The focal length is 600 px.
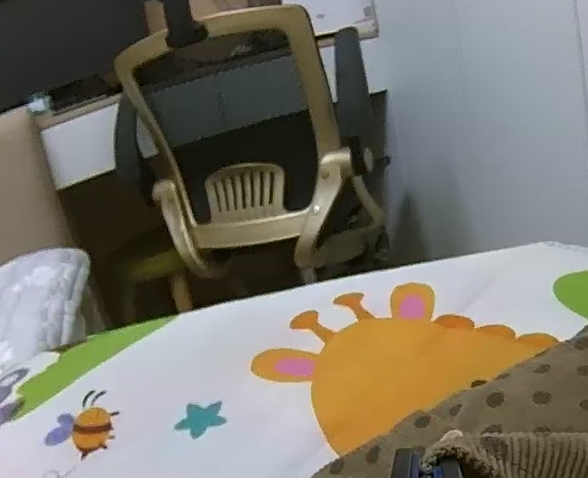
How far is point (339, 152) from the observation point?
4.115 ft

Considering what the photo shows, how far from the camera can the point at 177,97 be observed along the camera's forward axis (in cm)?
143.4

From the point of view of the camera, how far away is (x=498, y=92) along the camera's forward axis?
1197 millimetres

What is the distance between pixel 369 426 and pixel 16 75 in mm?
1618

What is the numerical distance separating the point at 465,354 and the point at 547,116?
0.774 m

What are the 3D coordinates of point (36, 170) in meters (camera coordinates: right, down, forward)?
(-0.627, -0.179, 1.348)

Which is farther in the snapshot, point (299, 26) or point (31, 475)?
point (299, 26)

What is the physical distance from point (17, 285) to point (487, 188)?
41.34 inches

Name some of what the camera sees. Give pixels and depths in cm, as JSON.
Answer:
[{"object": "play mat", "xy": [165, 383], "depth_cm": 53.3}]

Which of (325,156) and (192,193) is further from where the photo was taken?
(192,193)

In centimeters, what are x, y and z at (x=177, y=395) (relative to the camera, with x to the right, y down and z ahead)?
(-10.7, 13.4, 51.3)

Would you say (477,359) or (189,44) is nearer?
(477,359)

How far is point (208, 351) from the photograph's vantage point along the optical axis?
56.4 cm

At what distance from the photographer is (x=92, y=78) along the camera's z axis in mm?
1668

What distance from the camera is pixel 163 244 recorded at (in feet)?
5.740

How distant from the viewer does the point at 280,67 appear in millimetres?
1489

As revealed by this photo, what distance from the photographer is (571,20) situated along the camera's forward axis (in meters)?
0.922

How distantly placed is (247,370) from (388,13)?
4.183 ft
